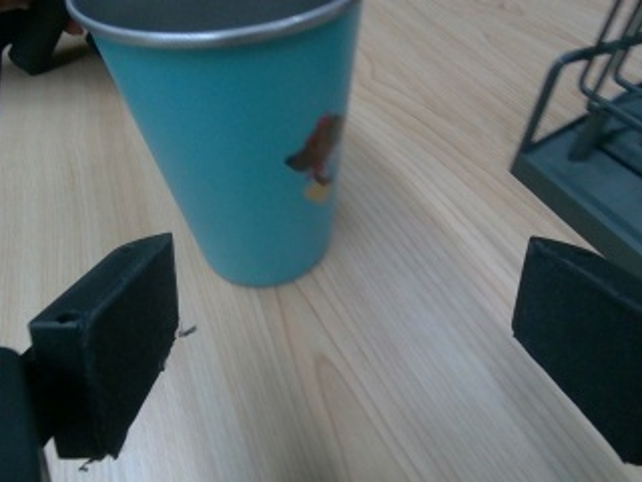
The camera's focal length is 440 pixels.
Query: Does the point at <203, 322> lie farther from the camera than the point at <640, 61>? Yes or no?
Result: no
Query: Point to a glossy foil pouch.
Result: no glossy foil pouch in view
Query: From where this photo was taken, how far away is the cup @ <239, 141>? Report lengths in centimetres. Roughly is fine. Spell it out.
Result: twelve centimetres
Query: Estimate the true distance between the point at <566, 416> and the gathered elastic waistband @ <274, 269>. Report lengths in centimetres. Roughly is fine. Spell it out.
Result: gathered elastic waistband not found
